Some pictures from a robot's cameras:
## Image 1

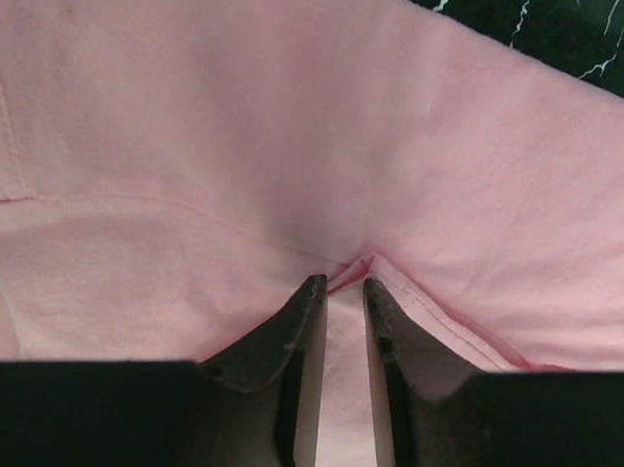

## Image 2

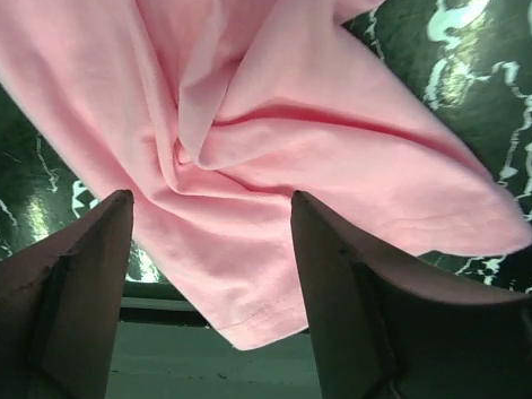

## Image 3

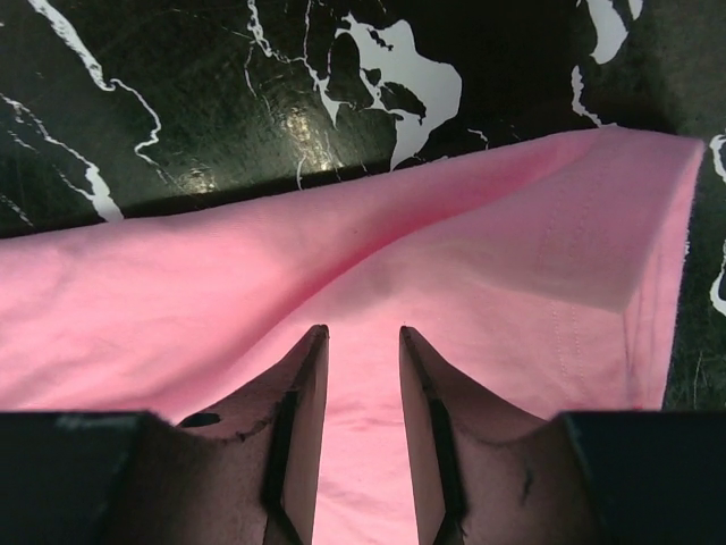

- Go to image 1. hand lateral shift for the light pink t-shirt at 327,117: 0.2 inches to the left
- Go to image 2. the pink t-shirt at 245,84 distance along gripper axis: 2.4 inches
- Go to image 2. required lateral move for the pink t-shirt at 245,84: Right
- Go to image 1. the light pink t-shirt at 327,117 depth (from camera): 5.4 inches
